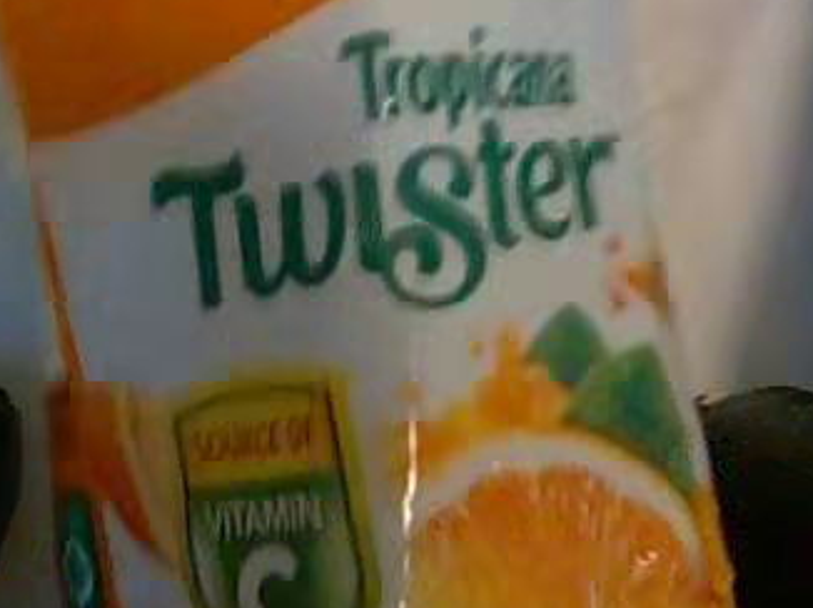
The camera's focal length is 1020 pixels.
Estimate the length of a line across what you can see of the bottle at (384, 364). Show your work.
True size ~ 4.6 cm
Edge pixels: (50, 418), (668, 319)
Size in pixels = sqrt((668 - 50)**2 + (418 - 319)**2) = 626 px
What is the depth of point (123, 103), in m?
0.071
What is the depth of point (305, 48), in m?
0.067
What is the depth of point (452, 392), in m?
0.066
